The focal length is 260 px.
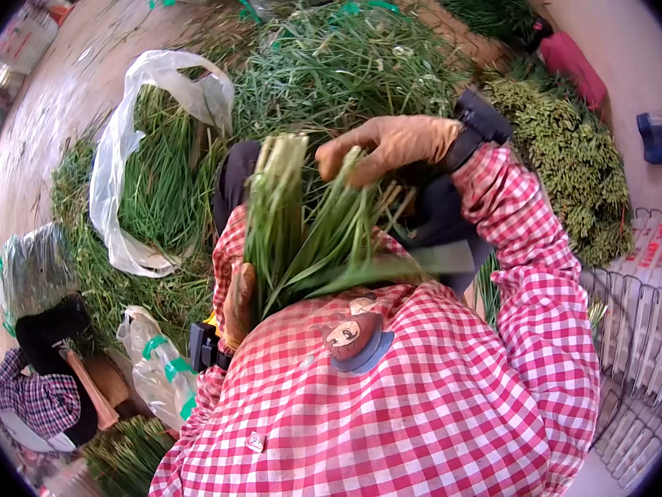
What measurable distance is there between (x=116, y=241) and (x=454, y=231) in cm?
77.9

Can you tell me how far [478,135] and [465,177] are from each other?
4.9 centimetres

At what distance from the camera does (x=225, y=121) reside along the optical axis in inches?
22.60

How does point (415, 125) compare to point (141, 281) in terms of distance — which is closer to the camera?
point (415, 125)

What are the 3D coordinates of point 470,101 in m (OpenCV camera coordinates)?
(0.147, -0.154, 0.208)

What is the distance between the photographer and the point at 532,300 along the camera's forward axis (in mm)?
177

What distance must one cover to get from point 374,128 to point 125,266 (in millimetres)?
697

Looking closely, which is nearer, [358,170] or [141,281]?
[358,170]

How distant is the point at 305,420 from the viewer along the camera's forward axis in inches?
5.57

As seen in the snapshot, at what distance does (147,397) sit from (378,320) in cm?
95.1

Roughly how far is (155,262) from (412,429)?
0.810 metres

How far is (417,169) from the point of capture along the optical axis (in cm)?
56.2

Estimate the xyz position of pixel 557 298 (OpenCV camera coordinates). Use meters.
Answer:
(0.212, 0.049, 0.166)

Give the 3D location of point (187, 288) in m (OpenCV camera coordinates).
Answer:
(-0.483, 0.138, 0.756)

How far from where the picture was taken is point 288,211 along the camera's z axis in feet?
0.824

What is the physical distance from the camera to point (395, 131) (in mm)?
235

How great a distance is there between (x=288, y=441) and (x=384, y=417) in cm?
6.3

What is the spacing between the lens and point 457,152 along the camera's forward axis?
22.1 centimetres

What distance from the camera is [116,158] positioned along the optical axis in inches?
15.97

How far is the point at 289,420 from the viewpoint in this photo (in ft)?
0.455
